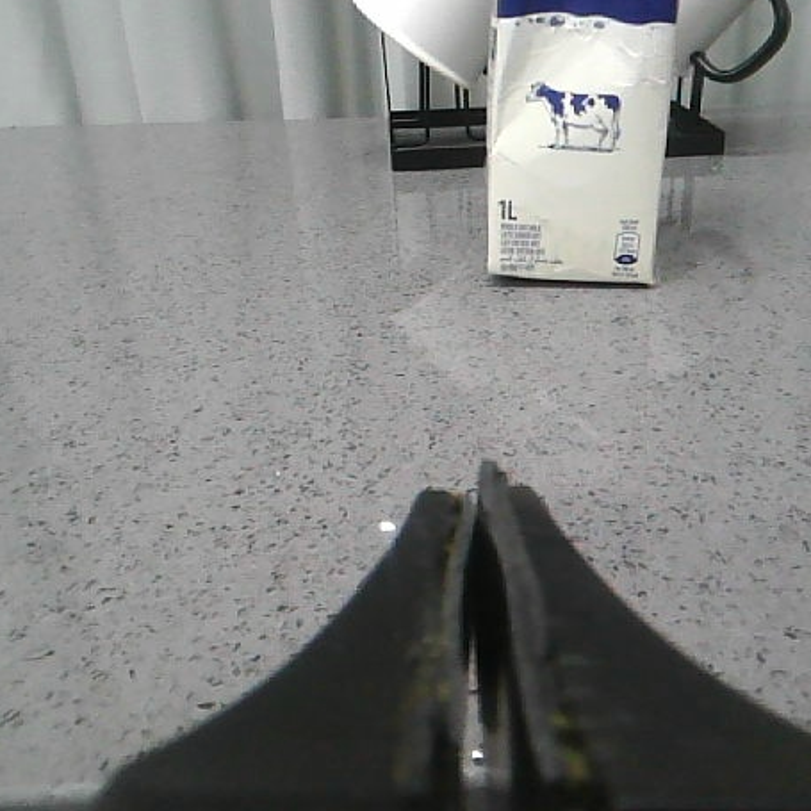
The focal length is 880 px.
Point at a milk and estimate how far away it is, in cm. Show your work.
Position in the image: (581, 54)
Edge pixels: (488, 109), (666, 121)
Span in pixels = √((666 - 488)² + (121 - 109)²) = 178 px
Real span ≈ 7.2 cm
Distance = focal length · real span / span in pixels = 880 · 7.2 / 178 = 35.6 cm
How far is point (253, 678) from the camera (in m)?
0.20
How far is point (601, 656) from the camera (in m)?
0.07
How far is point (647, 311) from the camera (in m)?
0.37
